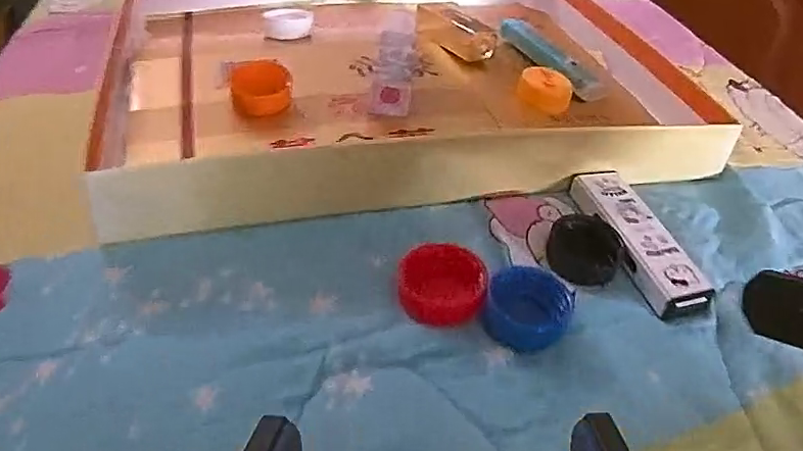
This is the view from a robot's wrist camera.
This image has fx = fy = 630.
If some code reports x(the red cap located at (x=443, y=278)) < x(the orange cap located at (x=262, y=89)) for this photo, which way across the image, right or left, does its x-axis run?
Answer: left
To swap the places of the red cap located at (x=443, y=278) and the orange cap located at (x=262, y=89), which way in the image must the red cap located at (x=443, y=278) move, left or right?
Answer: left
